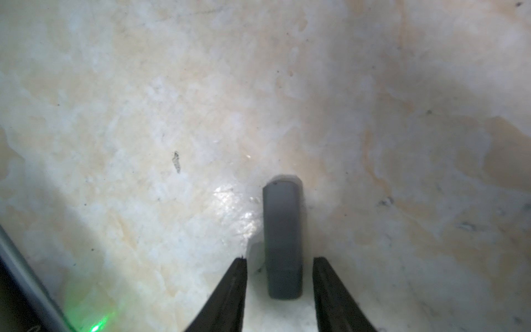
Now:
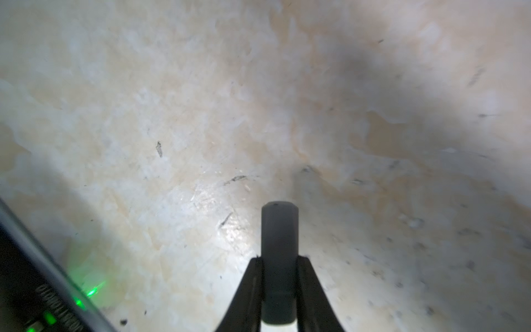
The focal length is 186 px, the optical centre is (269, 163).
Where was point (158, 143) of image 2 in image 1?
[176, 153]
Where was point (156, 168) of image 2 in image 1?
[171, 187]
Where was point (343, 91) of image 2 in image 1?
[451, 85]
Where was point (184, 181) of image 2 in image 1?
[208, 207]
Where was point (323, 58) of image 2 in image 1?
[420, 34]
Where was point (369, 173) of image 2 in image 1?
[488, 214]
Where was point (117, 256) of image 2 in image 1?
[121, 298]
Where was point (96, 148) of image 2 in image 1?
[98, 158]
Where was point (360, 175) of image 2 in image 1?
[472, 216]
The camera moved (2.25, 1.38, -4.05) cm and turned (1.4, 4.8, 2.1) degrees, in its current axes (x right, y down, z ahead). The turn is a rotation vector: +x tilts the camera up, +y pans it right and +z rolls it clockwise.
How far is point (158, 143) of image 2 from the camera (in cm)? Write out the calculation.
Same point in image 1: (176, 153)
Lens distortion: small
Corrected for the turn = (176, 153) rotated by (-1.4, -4.8, -2.1) degrees = (155, 161)
Parallax in y = 161 - 143 = 18 px
Pixels from centre = 161 - 163 = -2 px
Depth = (focal length * move down - pixels from centre * move ahead) / parallax = (186 * 1.38 - (-2) * (-4.05)) / 18 = (256.68 - 8.1) / 18 = 248.58 / 18 = 13.8 cm
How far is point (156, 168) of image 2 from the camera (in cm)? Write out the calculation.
Same point in image 1: (171, 187)
Lens distortion: small
Corrected for the turn = (171, 187) rotated by (-1.4, -4.8, -2.1) degrees = (151, 197)
Parallax in y = 197 - 168 = 29 px
Pixels from centre = 197 - 163 = 34 px
Depth = (focal length * move down - pixels from centre * move ahead) / parallax = (186 * 1.38 - 34 * (-4.05)) / 29 = (256.68 - (-137.7)) / 29 = 394.38 / 29 = 13.6 cm
